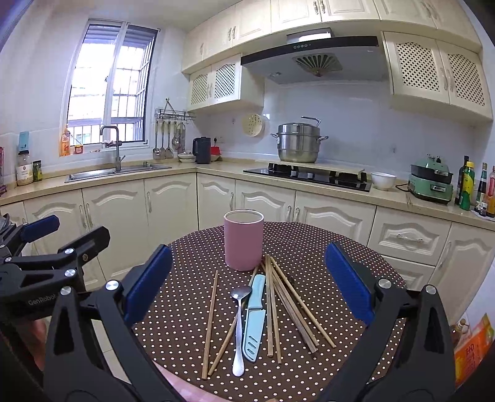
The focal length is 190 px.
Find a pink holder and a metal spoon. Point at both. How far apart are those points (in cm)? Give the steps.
Pink holder: pixel (243, 240), depth: about 35.0 cm
Metal spoon: pixel (240, 328), depth: about 21.2 cm
Gap in the image plane: about 9.6 cm
Depth gap = 35.0 - 21.2 = 13.8 cm
Total distance = sqrt(gap in the image plane^2 + depth gap^2) = sqrt(9.6^2 + 13.8^2) = 16.8 cm
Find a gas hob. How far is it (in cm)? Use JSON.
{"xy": [309, 176], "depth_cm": 95.1}
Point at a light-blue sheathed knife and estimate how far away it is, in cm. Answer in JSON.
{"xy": [254, 318], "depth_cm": 23.4}
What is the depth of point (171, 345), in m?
0.172
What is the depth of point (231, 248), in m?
0.360
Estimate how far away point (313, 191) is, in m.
0.850
